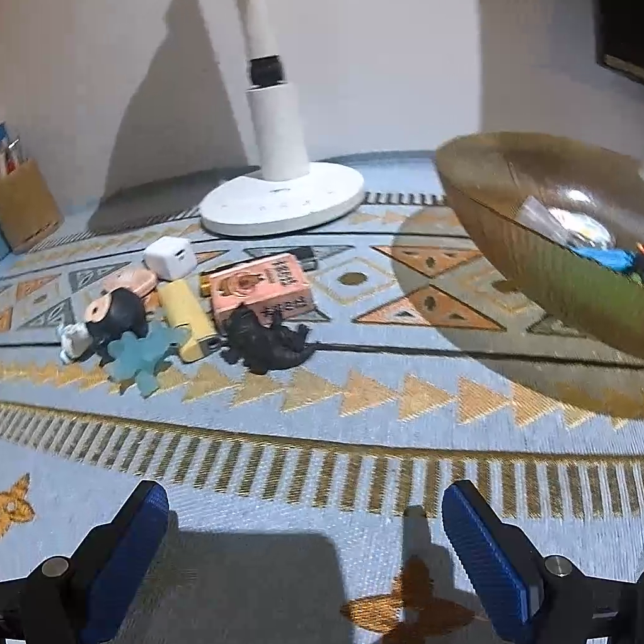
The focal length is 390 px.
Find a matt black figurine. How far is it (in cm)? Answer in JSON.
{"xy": [267, 340], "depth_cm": 19.0}
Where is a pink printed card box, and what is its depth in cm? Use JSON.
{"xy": [264, 287], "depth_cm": 21.6}
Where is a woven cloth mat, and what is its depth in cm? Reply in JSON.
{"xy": [425, 438], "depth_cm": 15.7}
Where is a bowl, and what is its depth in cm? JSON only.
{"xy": [607, 287], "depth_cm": 11.0}
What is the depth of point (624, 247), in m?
0.224
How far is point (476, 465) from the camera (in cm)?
14.4
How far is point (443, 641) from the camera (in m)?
0.101
